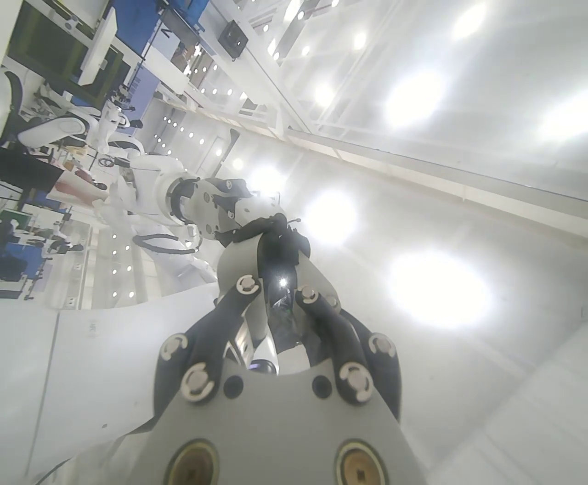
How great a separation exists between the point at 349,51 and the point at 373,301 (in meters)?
4.285

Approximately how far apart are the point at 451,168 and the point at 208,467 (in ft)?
8.255

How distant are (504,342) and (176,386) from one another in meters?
2.522

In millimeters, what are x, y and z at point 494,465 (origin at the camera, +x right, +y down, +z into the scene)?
(1389, 1476, 1342)

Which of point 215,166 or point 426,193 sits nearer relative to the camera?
point 426,193

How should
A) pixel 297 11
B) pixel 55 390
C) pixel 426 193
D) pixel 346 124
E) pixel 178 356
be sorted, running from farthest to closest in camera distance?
pixel 297 11, pixel 346 124, pixel 426 193, pixel 55 390, pixel 178 356

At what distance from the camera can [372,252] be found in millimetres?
2616

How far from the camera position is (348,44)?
3.742 m

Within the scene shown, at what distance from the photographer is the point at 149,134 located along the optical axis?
665.6 centimetres

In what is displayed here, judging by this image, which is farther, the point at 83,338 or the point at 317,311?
the point at 83,338

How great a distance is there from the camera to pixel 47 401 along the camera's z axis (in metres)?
0.265

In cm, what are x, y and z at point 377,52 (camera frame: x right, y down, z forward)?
(146.8, -292.8, 317.9)

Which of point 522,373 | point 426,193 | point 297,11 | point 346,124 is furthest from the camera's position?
point 297,11

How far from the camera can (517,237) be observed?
1821 mm

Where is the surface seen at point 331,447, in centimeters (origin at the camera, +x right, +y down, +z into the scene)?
(1.2, 5.1, 5.1)

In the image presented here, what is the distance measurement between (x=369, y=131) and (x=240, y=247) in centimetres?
338.4

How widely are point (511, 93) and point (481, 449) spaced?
10.173 ft

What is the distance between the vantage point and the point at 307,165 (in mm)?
3785

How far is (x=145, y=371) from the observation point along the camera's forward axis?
1.120 feet

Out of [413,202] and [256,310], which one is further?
[413,202]

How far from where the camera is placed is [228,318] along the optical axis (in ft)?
0.273

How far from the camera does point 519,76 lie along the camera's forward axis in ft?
6.612

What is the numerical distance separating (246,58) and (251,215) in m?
3.880
